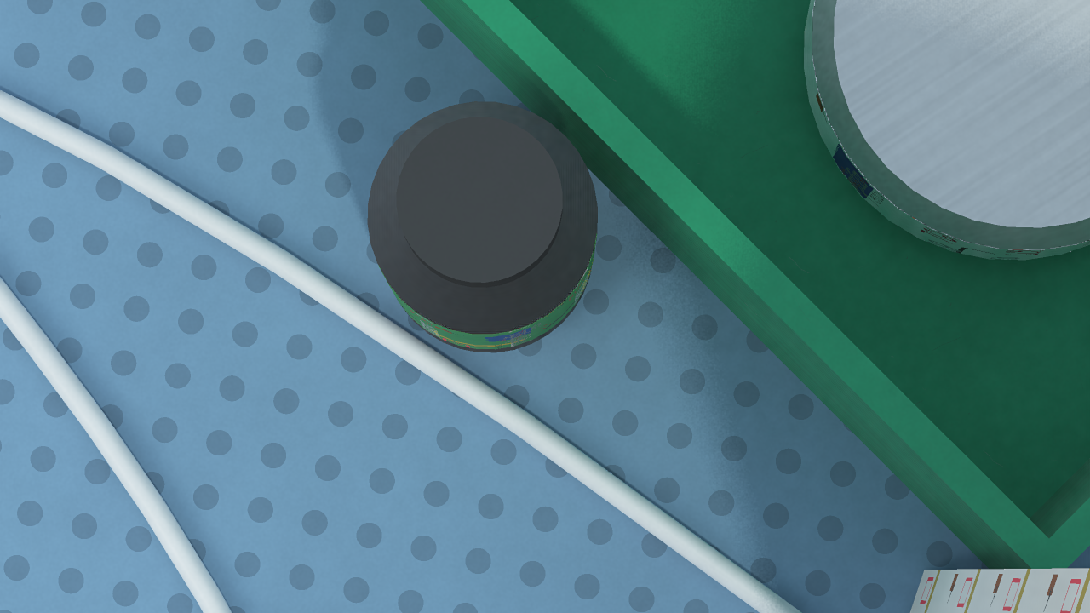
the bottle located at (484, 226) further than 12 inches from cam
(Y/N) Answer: Y
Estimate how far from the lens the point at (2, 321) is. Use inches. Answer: 33.2 inches
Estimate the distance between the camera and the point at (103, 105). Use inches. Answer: 33.3 inches
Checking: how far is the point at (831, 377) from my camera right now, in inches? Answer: 30.8 inches
